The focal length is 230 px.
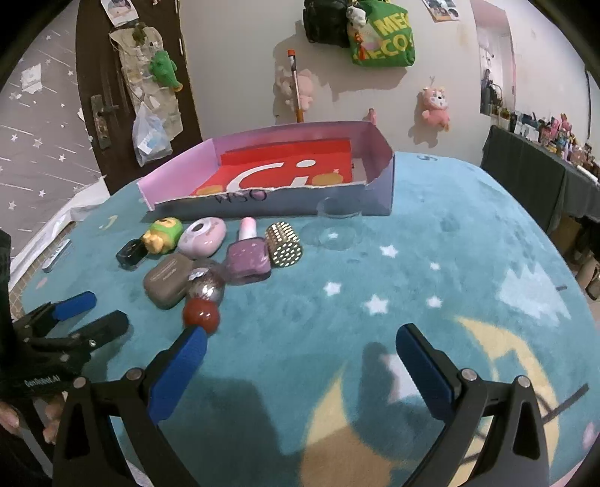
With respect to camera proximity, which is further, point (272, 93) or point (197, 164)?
point (272, 93)

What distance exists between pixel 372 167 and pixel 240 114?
1197mm

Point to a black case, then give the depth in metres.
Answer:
[131, 253], 0.205 metres

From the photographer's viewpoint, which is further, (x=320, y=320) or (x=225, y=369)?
(x=320, y=320)

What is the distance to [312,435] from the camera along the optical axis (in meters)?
0.090

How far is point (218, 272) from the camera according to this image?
0.160 metres

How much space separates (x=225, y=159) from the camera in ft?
1.349

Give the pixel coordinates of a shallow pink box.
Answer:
[378, 157]

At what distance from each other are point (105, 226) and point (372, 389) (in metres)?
0.508

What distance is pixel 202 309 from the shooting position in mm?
135

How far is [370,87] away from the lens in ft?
3.026

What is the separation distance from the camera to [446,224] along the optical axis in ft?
0.671

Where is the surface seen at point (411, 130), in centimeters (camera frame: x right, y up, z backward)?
(62.6, 73.0, -103.2)

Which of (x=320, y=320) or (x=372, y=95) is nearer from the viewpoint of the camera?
(x=320, y=320)

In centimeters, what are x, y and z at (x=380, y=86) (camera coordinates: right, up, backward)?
(42.5, 92.0, -90.6)

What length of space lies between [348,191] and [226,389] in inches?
7.45

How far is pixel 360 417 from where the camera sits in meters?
0.094

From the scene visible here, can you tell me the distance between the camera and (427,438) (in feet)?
0.249

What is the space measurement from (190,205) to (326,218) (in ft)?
0.514
